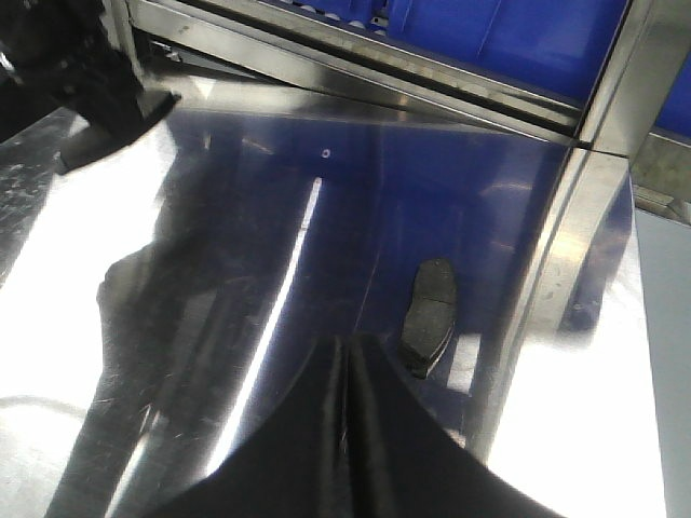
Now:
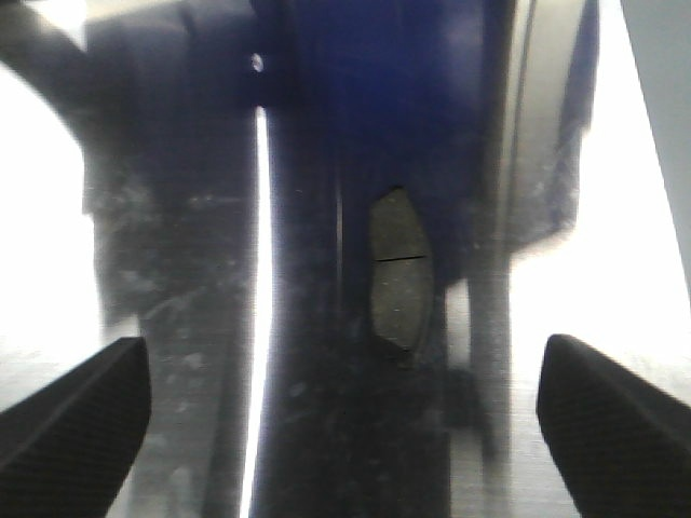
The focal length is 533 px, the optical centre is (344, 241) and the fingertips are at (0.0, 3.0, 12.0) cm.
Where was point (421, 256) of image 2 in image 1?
[451, 304]
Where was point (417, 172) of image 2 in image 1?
[458, 257]
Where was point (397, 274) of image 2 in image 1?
[430, 308]
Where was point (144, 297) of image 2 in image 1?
[229, 269]
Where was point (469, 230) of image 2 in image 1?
[491, 304]
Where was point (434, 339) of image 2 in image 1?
[445, 364]
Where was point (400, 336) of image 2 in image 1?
[421, 347]
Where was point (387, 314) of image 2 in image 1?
[415, 330]
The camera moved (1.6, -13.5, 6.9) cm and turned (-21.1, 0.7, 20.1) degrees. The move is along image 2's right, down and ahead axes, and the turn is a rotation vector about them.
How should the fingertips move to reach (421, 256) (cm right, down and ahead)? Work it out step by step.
Match in image 1: (451, 304)
Lens distortion: small
With the camera's turn undone = (451, 304) rotated by (21.1, -0.7, -20.1) degrees = (429, 67)
Parallax in y = 67 - 256 = -189 px
Pixels from centre = 67 - 241 = -174 px
Depth = (focal length * move down - pixels from centre * move ahead) / parallax = (533 * (-13.5) - (-174) * 6.9) / (-189) = (-7195.5 - (-1200.6)) / (-189) = -5994.9 / (-189) = 31.7 cm
Right of the camera = (x - centre x) * depth / focal length = (421 - 344) * 31.7 / 533 = 4.6 cm
Down from the camera = (y - centre y) * depth / focal length = (256 - 241) * 31.7 / 533 = 0.9 cm
From the fingertips = (right, down, depth) - fingertips = (4.6, 0.9, 31.7) - (0.0, 3.0, 12.0) = (4.6, -2.1, 19.7) cm
Between the fingers? no
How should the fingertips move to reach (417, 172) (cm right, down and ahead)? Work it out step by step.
Match in image 1: (458, 257)
Lens distortion: small
With the camera's turn undone = (458, 257) rotated by (21.1, -0.7, -20.1) degrees = (422, 14)
Parallax in y = 14 - 172 = -158 px
Pixels from centre = 14 - 241 = -227 px
Depth = (focal length * move down - pixels from centre * move ahead) / parallax = (533 * (-13.5) - (-227) * 6.9) / (-158) = (-7195.5 - (-1566.3)) / (-158) = -5629.2 / (-158) = 35.6 cm
Right of the camera = (x - centre x) * depth / focal length = (417 - 344) * 35.6 / 533 = 4.9 cm
Down from the camera = (y - centre y) * depth / focal length = (172 - 241) * 35.6 / 533 = -4.6 cm
From the fingertips = (right, down, depth) - fingertips = (4.9, -4.6, 35.6) - (0.0, 3.0, 12.0) = (4.9, -7.6, 23.6) cm
Between the fingers? no
